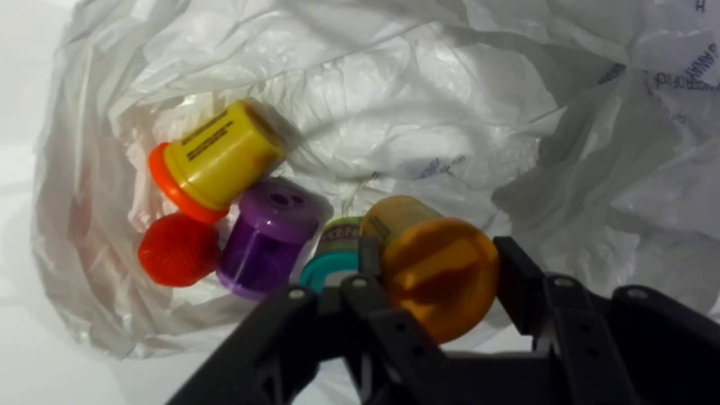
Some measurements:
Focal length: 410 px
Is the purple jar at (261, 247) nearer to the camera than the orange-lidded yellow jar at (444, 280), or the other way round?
The orange-lidded yellow jar.
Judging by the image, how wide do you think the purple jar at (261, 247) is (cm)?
4.2 cm.
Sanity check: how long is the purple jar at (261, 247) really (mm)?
71 mm.
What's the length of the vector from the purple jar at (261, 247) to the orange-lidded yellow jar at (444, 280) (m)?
0.119 m.
